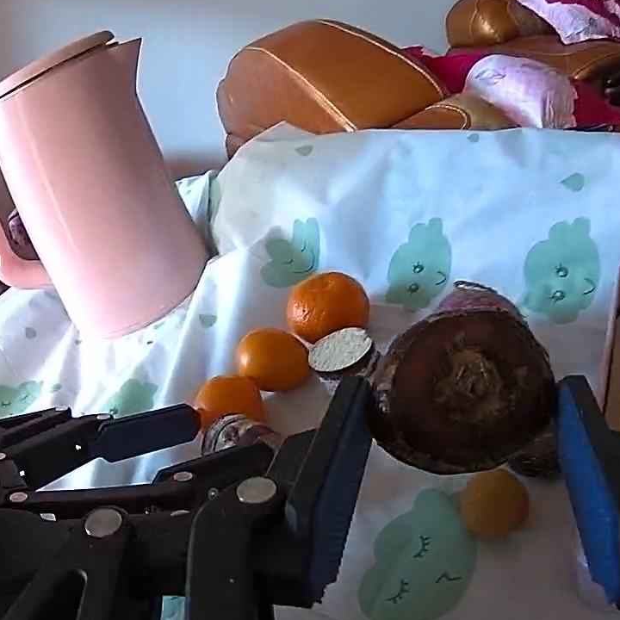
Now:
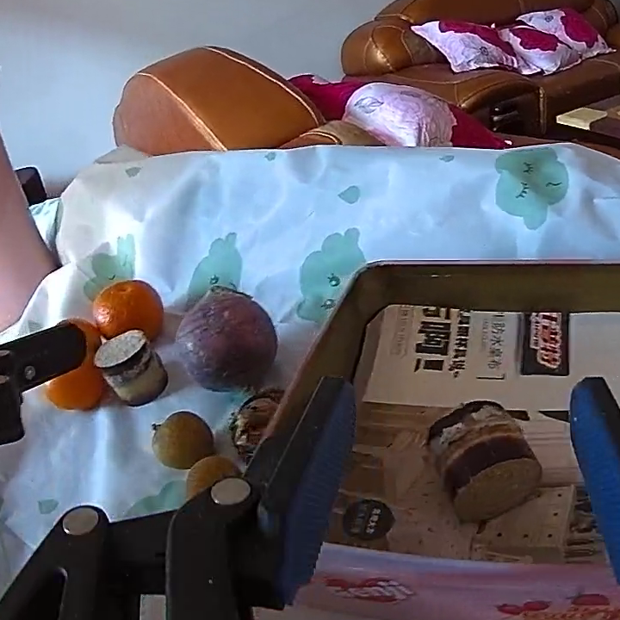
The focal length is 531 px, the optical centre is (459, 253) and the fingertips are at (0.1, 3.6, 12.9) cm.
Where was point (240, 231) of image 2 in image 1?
[447, 216]
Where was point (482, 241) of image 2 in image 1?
out of view
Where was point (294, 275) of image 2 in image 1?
[519, 264]
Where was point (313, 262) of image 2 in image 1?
[540, 251]
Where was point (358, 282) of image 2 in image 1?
out of view
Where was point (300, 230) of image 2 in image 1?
[521, 217]
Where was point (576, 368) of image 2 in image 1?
out of view
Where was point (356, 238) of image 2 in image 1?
[587, 228]
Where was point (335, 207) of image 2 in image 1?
[558, 195]
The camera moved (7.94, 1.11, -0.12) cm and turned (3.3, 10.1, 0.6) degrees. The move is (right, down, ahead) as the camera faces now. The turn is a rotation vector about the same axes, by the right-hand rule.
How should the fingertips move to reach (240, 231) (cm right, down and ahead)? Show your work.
Same point in image 1: (447, 216)
Lens distortion: too large to triangulate
Depth ≈ 33.3 cm
Right of the camera ≈ -14.6 cm
Down from the camera ≈ -1.5 cm
From the fingertips = (right, down, depth) − fingertips = (-14.6, -1.5, 33.3) − (0.1, 3.6, 12.9) = (-14.7, -5.1, 20.4) cm
If I closed now, would that point be between the fingertips? no
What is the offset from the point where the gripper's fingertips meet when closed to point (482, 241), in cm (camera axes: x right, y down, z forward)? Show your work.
Same point in image 1: out of view, so can't triangulate
Depth ≈ 28.7 cm
Right of the camera = (x − centre x) × depth / focal length = (482 − 459) × 28.7 / 531 = 1.2 cm
Down from the camera = (y − centre y) × depth / focal length = (241 − 253) × 28.7 / 531 = -0.6 cm
From the fingertips = (right, down, depth) − fingertips = (1.2, -0.6, 28.7) − (0.1, 3.6, 12.9) = (1.1, -4.2, 15.8) cm
If I closed now, would that point be between the fingertips? no
